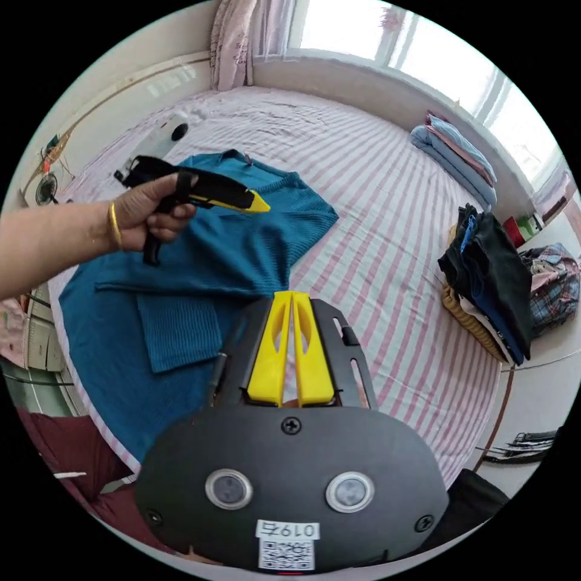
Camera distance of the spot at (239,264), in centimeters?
Looks like 26.2 centimeters.
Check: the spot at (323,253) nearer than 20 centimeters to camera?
no
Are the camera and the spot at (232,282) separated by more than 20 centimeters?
yes
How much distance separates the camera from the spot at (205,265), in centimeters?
About 25.7 centimeters.
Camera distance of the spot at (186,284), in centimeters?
That's 24.1 centimeters.
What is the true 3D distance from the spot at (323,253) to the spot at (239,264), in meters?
I get 0.143 meters.
